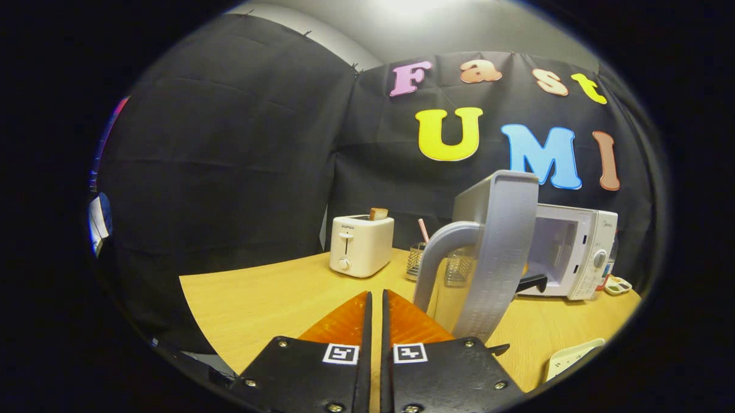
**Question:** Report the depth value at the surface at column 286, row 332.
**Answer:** The surface at column 286, row 332 lies at roughly 22.0 centimeters from the camera.

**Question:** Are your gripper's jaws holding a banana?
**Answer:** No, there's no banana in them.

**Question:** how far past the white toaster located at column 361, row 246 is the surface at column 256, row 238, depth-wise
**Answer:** The surface at column 256, row 238 sits deeper in the scene than the white toaster located at column 361, row 246, by 28.8 centimeters.

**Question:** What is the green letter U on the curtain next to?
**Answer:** The U is yellow, and it's next to a blue M.

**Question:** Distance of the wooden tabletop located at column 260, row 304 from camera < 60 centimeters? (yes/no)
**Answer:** Yes

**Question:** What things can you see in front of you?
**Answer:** I can see a toaster with bread in it, a microwave, a grey-handled container, a mesh holder and colourful letters on a black curtain.

